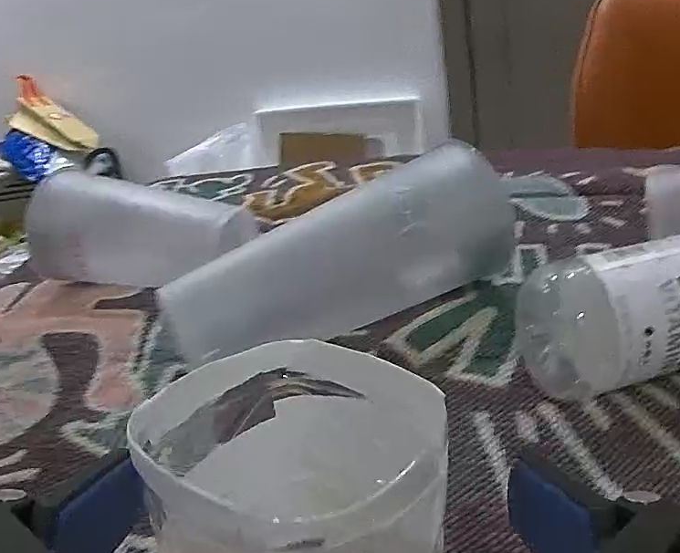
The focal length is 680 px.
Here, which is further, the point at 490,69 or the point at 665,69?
the point at 490,69

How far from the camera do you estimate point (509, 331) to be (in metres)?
0.34

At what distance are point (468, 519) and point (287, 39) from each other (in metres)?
1.70

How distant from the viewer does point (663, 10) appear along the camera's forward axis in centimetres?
76.8

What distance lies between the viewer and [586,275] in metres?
0.27

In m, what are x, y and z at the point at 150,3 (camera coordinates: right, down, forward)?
(-0.529, -0.774, 1.760)

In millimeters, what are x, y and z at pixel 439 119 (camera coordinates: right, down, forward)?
(268, -421, 1789)

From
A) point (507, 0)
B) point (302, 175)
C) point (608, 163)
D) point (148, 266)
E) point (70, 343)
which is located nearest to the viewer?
point (70, 343)

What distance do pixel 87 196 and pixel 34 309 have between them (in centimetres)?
8.6

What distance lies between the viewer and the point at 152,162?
1978mm

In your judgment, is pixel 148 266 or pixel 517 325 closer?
pixel 517 325

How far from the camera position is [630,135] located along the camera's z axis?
76.0cm

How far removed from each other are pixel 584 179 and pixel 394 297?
0.774ft

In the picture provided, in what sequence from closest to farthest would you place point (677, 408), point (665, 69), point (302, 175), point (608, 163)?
point (677, 408) → point (608, 163) → point (302, 175) → point (665, 69)

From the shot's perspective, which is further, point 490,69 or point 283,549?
point 490,69

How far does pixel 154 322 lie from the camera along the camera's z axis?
39.7 cm

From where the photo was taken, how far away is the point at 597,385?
0.27 metres

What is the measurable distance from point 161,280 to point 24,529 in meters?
0.36

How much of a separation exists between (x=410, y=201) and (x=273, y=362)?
0.21 metres

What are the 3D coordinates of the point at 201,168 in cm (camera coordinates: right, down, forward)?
(-36.0, -28.3, 173.6)

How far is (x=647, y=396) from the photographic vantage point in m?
0.28

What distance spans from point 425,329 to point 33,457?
0.21 meters

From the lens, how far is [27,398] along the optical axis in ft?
1.11
